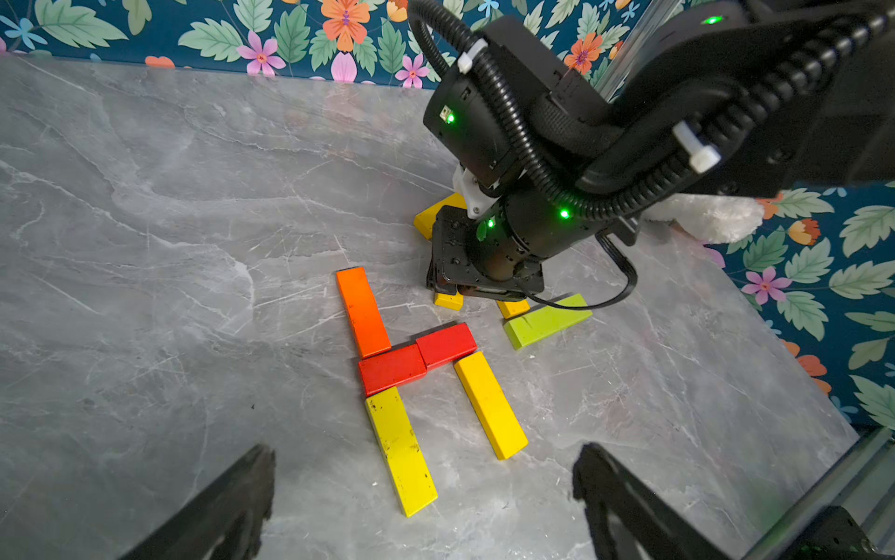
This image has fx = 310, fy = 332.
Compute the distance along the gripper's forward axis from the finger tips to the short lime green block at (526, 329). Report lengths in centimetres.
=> about 23.0 cm
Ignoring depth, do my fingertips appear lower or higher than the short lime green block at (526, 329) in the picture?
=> lower
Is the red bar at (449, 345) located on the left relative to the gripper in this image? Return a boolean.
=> false
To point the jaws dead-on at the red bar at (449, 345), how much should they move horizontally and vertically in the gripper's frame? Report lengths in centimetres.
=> 1.7 cm to the right, then 10.9 cm down
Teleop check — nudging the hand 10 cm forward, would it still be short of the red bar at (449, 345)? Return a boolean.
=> true
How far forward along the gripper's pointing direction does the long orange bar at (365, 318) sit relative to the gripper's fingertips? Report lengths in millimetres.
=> about 195 mm
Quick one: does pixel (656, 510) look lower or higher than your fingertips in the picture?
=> lower
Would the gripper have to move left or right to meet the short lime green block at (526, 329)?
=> right
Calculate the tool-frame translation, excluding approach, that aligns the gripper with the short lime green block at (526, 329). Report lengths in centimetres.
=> 10.7 cm to the right, then 11.7 cm down
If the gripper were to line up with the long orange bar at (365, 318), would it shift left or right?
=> left
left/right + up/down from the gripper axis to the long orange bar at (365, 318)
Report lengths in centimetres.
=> 6.6 cm to the left, then 7.9 cm down
